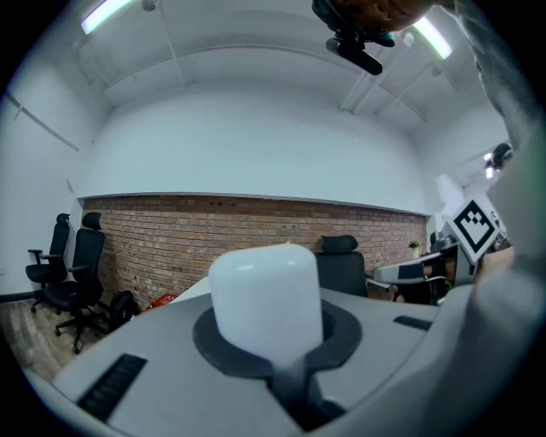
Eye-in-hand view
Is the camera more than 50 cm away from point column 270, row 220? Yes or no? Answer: yes
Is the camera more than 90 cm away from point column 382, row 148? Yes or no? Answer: yes
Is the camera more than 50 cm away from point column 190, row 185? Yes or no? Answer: yes
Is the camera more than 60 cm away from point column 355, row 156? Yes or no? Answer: yes
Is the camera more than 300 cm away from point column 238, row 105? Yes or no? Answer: no
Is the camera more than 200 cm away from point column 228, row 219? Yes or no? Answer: no
